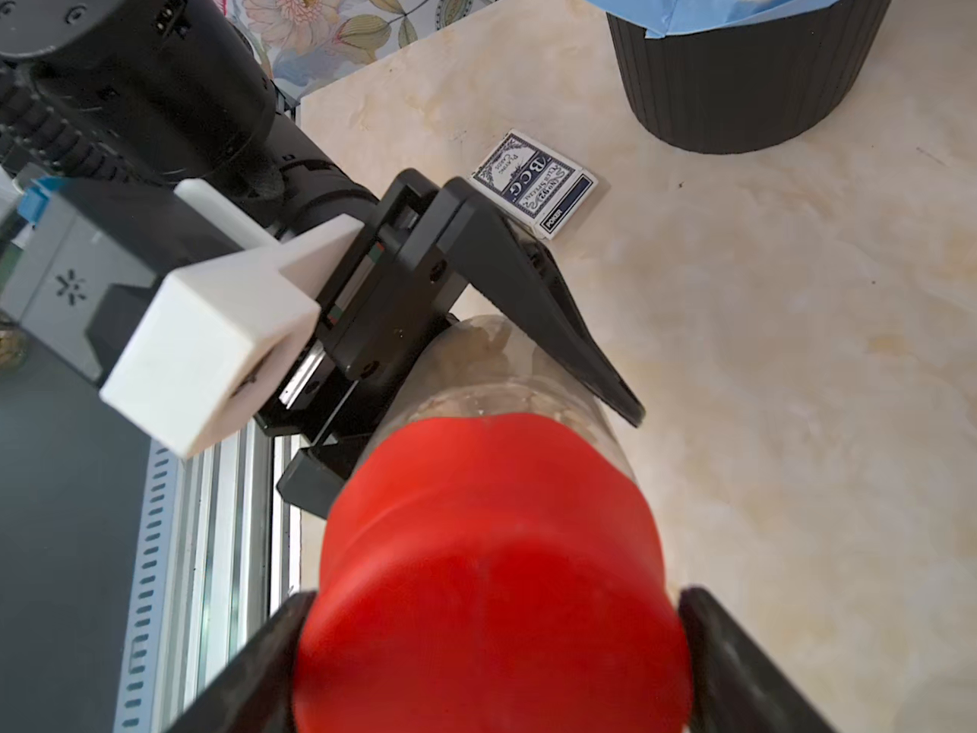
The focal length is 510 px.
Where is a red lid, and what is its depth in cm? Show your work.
Position in the image: (492, 683)
Opposite edges: (311, 612), (675, 612)
Size in pixels = 675 - 311 = 364 px
Actual size ≈ 5.7 cm
Distance = focal length × actual size / size in pixels = 510 × 5.7 / 364 = 8.0 cm
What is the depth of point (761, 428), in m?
0.33
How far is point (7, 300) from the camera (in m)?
0.09
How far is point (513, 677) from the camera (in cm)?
7.9
